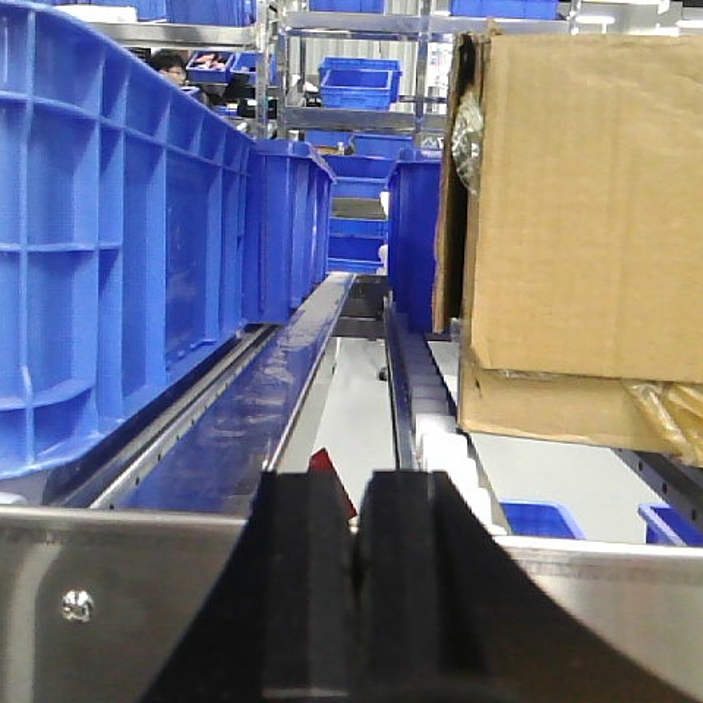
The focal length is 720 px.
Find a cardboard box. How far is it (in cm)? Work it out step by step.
Pixel: (631, 221)
Edges: (627, 37), (627, 448)
Span in pixels = 448 - 37 = 411 px
True span ≈ 19.1 cm
Distance = focal length × true span / span in pixels = 720 × 19.1 / 411 = 33.5 cm
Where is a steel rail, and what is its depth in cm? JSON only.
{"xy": [62, 586], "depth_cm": 18.8}
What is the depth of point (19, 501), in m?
0.260
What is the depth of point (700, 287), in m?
0.330
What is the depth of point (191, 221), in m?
0.450
